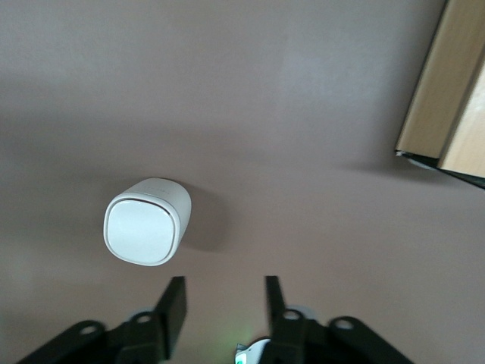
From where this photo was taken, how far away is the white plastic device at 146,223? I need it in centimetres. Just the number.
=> 50
